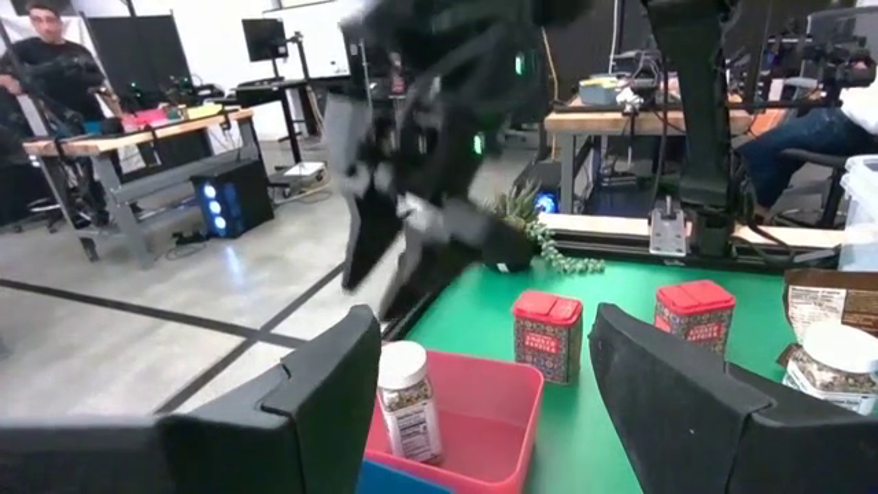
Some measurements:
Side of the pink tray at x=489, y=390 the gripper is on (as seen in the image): left
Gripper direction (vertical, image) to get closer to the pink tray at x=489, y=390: down.
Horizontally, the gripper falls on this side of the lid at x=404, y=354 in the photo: right
